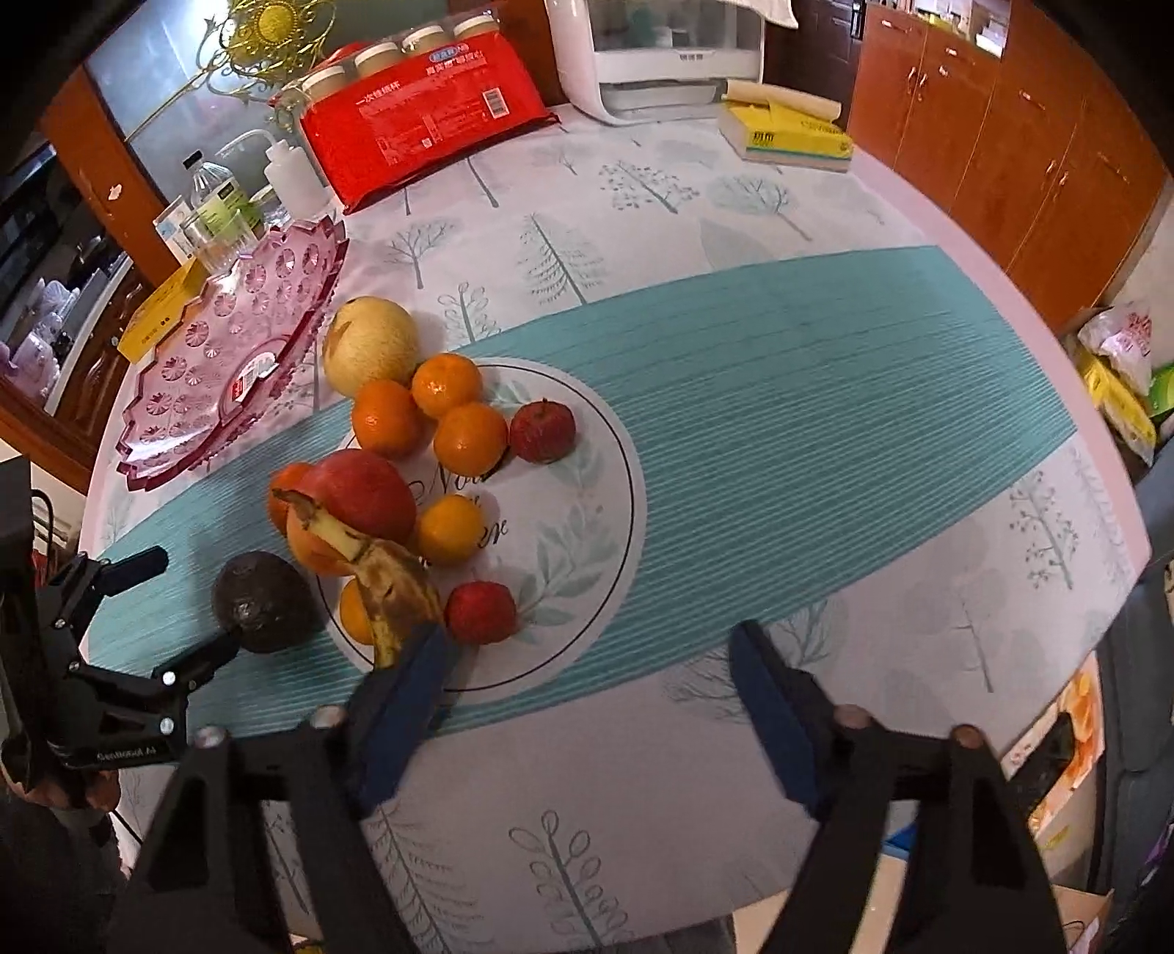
If you numbered the small red fruit at (544, 425) and the dark avocado from right to left, which would get number 1: the dark avocado or the small red fruit at (544, 425)?
the small red fruit
Is a small rightward camera yaw a good way to centre the dark avocado?
no
